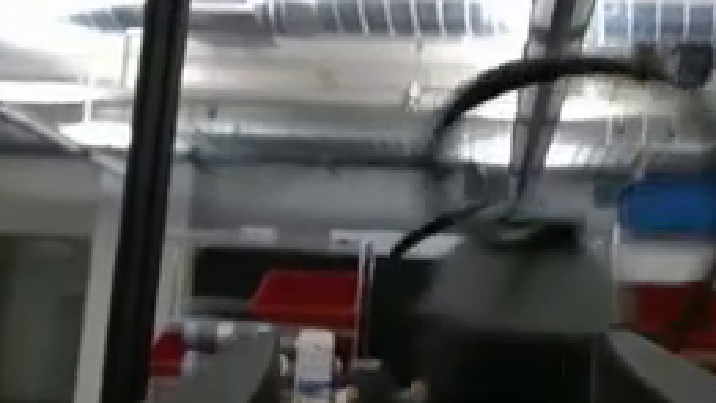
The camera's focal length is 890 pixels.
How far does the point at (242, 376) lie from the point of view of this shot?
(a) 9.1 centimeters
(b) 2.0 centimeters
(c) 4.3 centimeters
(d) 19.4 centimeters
a

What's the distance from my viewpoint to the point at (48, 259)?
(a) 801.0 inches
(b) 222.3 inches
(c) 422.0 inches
b

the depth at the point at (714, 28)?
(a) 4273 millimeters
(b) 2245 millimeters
a

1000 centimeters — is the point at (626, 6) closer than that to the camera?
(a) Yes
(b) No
a

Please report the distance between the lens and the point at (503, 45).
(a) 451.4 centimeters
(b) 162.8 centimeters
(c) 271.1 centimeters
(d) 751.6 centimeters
a

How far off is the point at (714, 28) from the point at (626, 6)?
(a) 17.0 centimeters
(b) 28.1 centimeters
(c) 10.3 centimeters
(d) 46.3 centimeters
d

